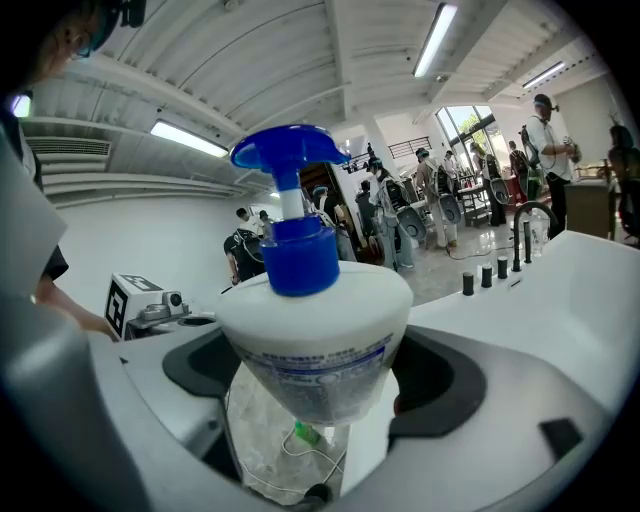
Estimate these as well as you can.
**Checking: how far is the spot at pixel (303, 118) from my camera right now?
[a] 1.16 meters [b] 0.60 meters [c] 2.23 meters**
c

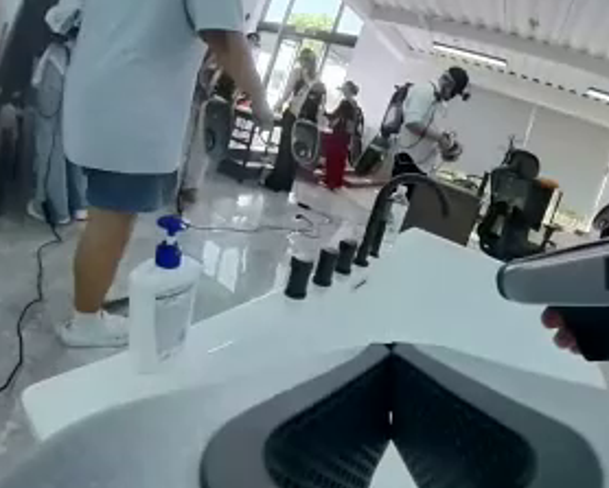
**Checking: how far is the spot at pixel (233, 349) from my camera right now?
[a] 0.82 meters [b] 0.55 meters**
b

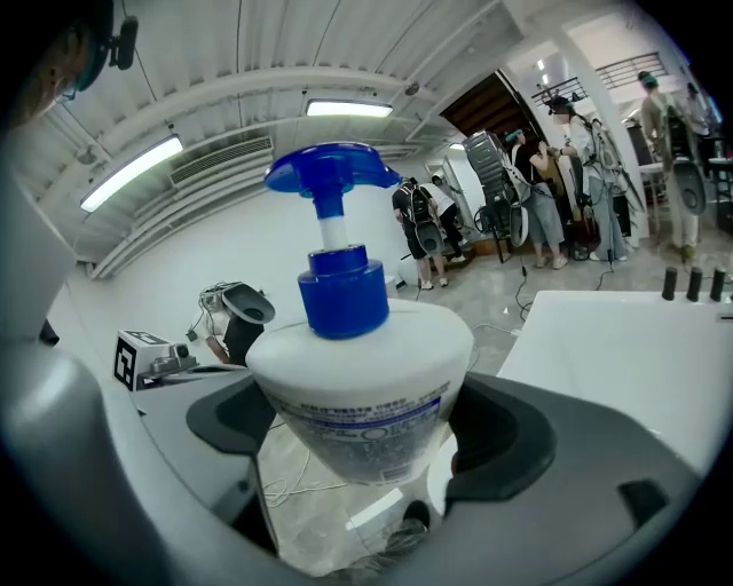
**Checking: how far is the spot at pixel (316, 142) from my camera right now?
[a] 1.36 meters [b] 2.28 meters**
b

